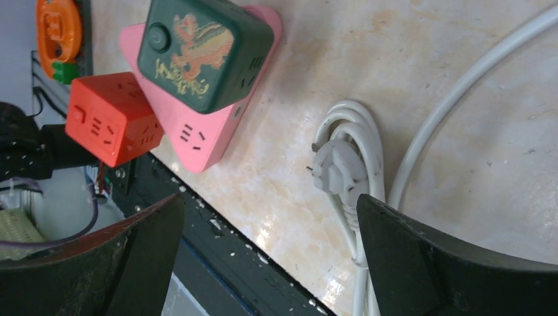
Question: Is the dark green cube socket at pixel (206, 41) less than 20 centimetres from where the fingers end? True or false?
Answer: true

